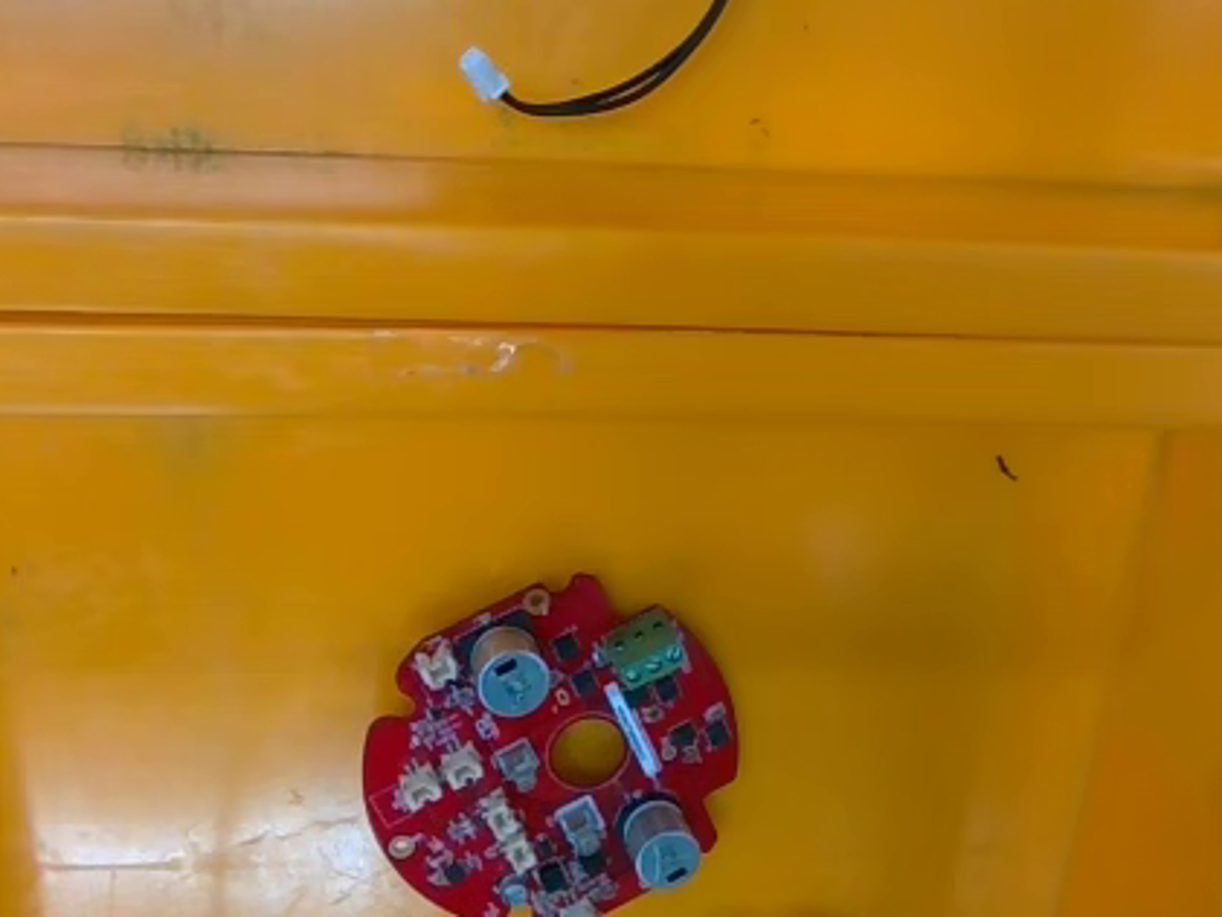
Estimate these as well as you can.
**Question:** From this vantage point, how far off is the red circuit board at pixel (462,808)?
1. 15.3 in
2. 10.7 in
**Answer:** 2. 10.7 in

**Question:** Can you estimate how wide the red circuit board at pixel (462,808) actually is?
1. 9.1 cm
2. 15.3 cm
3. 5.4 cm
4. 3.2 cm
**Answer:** 1. 9.1 cm

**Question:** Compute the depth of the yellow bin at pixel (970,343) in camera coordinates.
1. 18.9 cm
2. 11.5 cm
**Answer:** 1. 18.9 cm

